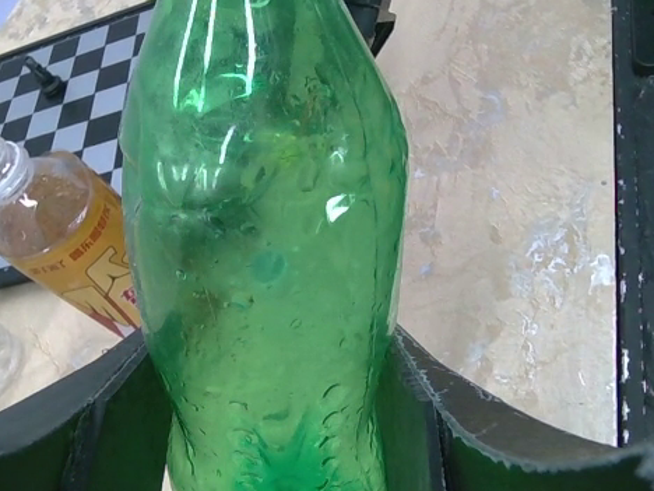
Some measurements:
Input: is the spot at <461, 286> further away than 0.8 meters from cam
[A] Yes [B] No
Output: B
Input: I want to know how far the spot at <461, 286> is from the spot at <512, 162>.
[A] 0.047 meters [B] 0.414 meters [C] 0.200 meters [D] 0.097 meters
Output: D
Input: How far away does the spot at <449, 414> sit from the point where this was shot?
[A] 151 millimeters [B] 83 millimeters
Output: B
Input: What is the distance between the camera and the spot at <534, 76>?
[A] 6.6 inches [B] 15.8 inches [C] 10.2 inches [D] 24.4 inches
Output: B
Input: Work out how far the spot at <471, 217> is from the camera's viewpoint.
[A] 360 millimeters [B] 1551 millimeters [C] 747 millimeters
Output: A
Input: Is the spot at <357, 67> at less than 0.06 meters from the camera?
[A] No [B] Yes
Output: A
